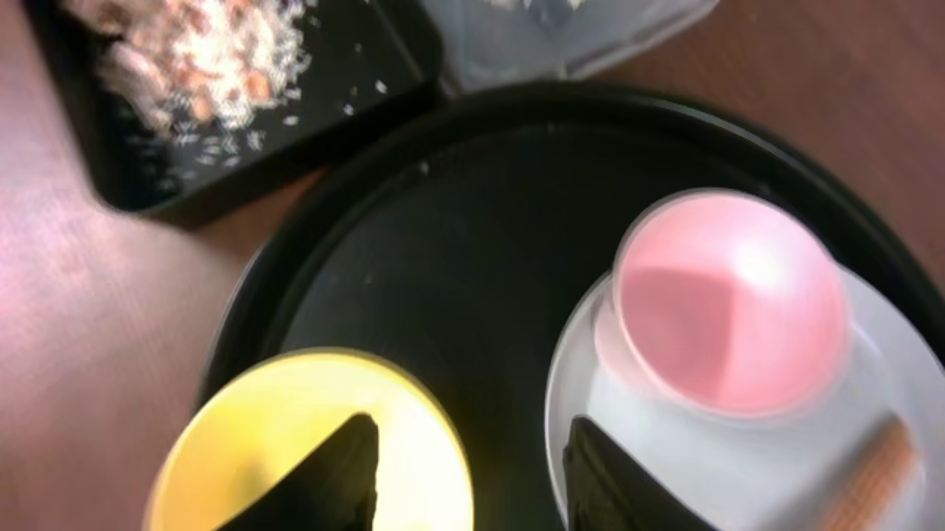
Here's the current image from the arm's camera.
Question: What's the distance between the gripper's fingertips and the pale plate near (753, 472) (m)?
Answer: 0.214

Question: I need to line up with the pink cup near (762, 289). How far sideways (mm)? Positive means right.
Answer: 107

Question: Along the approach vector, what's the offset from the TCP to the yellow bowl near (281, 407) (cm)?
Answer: 9.8

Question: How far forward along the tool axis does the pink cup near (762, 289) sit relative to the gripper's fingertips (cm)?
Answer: 8.4

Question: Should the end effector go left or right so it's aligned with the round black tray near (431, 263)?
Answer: left

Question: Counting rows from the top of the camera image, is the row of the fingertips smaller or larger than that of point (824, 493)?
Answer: smaller

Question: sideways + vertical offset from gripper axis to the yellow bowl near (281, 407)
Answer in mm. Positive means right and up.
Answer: (-86, -79)

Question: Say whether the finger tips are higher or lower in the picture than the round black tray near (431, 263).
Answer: lower

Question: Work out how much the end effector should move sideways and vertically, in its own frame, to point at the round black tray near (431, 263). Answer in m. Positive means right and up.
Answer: (-0.022, -0.041)

